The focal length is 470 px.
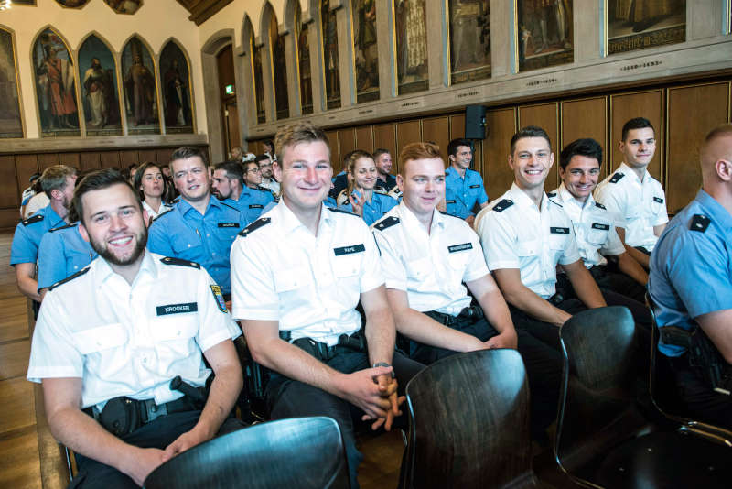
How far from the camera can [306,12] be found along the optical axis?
37.0ft

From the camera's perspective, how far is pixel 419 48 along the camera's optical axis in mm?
8898

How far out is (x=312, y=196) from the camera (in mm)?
2057

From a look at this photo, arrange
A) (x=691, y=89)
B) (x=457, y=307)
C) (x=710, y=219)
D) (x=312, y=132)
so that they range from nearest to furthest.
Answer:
(x=710, y=219) < (x=312, y=132) < (x=457, y=307) < (x=691, y=89)

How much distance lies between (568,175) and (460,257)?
1.64 meters

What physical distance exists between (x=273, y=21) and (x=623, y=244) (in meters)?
11.9

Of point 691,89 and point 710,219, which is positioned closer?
point 710,219

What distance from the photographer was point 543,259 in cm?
281

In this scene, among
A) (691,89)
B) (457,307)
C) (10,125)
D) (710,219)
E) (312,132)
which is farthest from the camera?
(10,125)

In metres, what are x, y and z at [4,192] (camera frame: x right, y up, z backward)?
(-10.79, 1.54, -13.96)

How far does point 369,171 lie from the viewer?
4945mm

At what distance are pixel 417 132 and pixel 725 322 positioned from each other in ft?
26.8

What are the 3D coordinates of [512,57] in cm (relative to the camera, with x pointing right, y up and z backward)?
(232, 296, -741)

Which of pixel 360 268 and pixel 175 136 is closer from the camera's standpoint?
pixel 360 268

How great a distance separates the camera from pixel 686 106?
19.2 ft

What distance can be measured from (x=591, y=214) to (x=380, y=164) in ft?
12.5

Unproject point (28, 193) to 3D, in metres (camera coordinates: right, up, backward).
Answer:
(-5.85, 0.88, -8.12)

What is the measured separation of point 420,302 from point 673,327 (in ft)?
3.66

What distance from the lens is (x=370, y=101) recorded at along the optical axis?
10.3 metres

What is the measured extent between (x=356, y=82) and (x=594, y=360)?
32.4 ft

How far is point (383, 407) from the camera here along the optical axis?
5.64ft

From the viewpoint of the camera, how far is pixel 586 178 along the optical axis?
349 cm

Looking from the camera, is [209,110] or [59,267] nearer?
[59,267]
